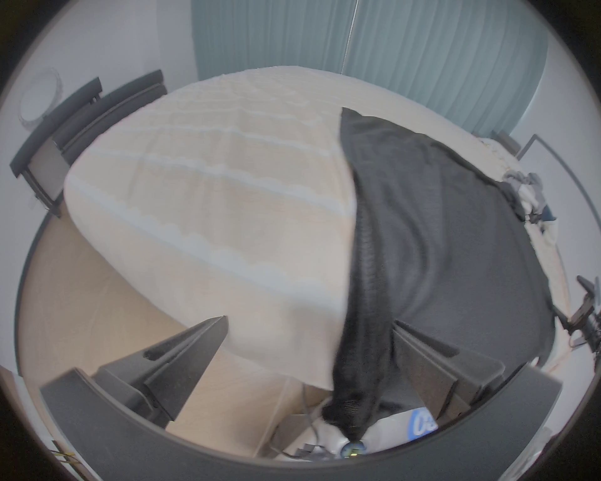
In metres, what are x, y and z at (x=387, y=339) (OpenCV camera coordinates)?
(0.053, 0.060, 0.081)

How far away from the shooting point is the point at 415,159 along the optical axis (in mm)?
190

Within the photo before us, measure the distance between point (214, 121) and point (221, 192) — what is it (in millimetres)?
155

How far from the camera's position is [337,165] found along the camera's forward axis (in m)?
0.156

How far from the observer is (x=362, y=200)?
0.438 feet

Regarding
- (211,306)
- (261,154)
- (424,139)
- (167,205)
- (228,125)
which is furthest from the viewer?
(424,139)

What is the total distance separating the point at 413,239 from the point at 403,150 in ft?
0.558

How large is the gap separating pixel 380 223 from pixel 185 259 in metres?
0.148

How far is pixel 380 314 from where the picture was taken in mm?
88

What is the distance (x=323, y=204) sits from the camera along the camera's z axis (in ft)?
0.430

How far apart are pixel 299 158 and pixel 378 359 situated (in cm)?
18.2

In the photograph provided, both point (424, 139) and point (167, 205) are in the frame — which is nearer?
point (167, 205)

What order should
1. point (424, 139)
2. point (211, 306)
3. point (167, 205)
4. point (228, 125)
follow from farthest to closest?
point (424, 139) > point (228, 125) > point (167, 205) > point (211, 306)

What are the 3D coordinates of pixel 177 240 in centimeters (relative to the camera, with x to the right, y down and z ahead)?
(-8.9, 0.0, 10.2)

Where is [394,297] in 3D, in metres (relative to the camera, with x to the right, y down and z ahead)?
(0.063, 0.038, 0.095)

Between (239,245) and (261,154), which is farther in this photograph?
(261,154)

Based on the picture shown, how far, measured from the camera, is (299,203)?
12.9 cm

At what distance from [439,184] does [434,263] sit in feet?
0.435

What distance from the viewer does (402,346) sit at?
64mm

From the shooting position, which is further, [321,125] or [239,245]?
[321,125]

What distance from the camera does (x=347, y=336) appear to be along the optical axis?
8.7 cm

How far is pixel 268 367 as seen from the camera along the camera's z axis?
91mm

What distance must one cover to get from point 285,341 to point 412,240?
0.121 meters
